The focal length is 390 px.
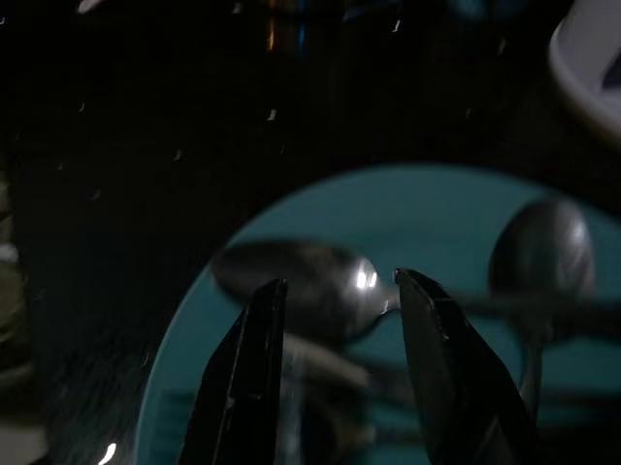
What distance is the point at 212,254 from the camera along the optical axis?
0.18 m

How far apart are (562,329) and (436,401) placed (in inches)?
3.71

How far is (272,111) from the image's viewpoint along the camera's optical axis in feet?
0.82

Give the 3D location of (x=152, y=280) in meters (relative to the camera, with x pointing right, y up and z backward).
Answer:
(-0.069, -0.024, -0.169)

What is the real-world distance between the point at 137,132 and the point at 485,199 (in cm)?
19.7

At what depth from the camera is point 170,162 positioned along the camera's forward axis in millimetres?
219

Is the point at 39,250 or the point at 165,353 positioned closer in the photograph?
the point at 165,353

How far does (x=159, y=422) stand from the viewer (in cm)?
11.4

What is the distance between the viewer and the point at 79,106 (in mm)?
253

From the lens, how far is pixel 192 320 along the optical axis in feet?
0.44

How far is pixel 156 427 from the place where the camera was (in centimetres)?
11.3

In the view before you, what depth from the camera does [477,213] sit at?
171 millimetres

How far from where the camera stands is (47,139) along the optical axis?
23.2cm

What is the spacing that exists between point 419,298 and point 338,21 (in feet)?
1.02

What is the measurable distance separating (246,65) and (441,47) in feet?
0.51

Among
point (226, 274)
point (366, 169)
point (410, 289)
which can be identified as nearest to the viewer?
point (410, 289)

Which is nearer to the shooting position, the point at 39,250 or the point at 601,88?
the point at 39,250

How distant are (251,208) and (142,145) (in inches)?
3.26

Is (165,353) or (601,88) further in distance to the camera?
(601,88)

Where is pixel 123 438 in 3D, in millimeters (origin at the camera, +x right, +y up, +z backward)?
(-63, -72, -131)

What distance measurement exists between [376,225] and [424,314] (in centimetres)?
7.8

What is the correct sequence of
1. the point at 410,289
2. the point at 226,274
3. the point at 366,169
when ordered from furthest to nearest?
the point at 366,169 → the point at 226,274 → the point at 410,289

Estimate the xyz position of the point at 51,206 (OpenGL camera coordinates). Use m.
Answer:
(-0.131, 0.009, -0.198)
